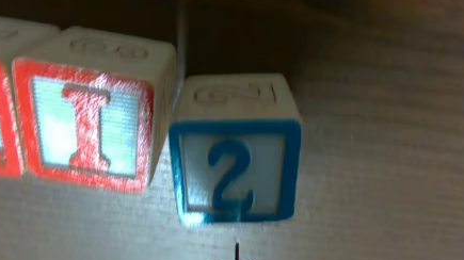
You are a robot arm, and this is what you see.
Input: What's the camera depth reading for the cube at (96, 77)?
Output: 6.9 cm
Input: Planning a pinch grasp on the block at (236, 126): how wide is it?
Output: 2.8 cm
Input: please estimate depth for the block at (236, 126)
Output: 7.4 cm
